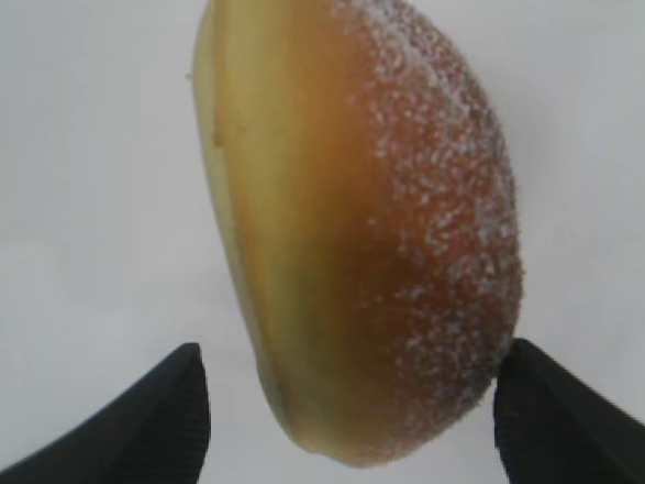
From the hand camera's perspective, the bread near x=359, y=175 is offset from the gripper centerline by 4.8 cm up.
